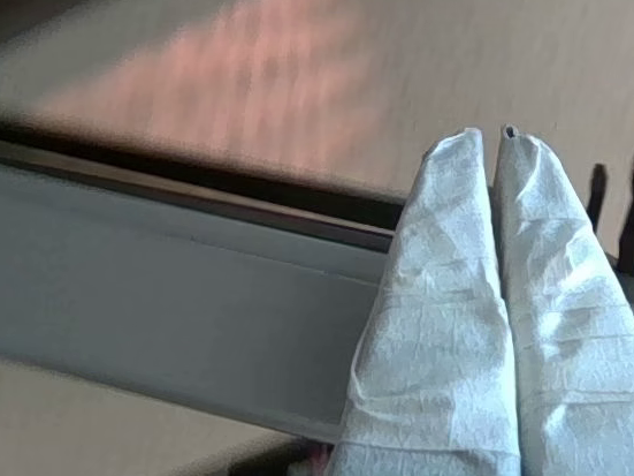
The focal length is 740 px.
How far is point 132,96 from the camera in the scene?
0.433 m

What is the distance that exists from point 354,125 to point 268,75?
0.056 metres

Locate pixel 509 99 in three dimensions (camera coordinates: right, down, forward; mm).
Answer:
(101, -73, 381)

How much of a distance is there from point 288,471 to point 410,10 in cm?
26.1

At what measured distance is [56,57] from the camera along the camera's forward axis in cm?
44.4

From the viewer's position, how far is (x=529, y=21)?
37.6 cm

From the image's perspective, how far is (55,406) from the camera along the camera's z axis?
456 mm

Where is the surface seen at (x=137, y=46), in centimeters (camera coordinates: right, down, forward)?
(-10.1, -10.9, 43.2)

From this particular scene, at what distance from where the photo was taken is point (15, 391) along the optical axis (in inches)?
18.18

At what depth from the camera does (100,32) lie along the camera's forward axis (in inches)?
17.25

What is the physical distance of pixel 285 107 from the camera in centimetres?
41.1

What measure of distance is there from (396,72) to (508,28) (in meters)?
0.064

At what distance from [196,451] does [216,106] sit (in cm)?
19.4

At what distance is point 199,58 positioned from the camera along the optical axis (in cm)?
42.2

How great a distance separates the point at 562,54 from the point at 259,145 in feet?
0.560

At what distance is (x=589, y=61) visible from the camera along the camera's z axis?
37.0cm

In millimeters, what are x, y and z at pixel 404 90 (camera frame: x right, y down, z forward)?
(47, -80, 394)
